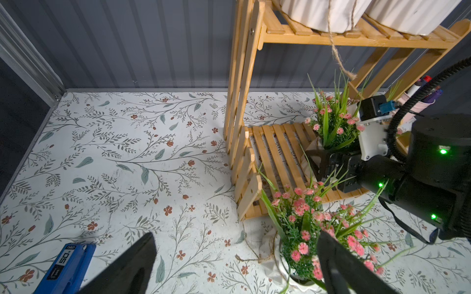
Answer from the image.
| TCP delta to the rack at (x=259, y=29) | right: 2.3 cm, up: 11.1 cm, forward: 12.9 cm |
